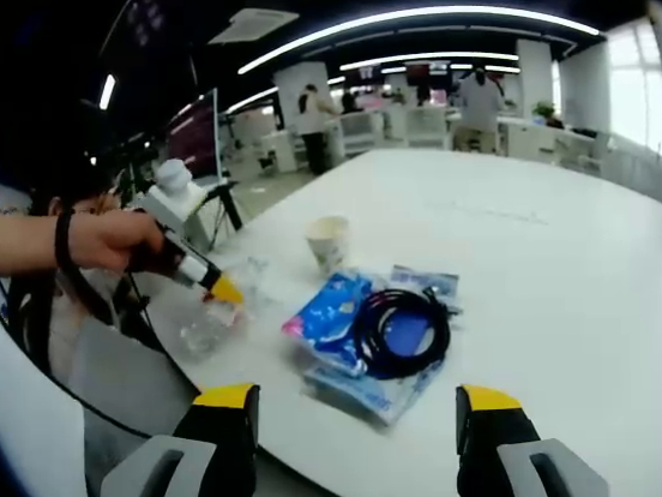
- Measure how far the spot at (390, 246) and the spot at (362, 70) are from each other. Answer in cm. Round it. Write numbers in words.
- three hundred forty-eight centimetres
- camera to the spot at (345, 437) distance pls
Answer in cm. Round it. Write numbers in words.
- nineteen centimetres
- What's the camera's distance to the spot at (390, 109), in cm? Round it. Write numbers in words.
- two hundred eighty-one centimetres
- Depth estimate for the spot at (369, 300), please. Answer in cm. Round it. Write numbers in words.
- thirty centimetres
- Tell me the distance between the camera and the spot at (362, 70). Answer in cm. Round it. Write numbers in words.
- two hundred eighty-seven centimetres
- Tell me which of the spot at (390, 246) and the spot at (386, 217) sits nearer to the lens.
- the spot at (390, 246)
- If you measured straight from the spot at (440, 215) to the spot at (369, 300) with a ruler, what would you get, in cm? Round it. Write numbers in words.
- thirty-two centimetres
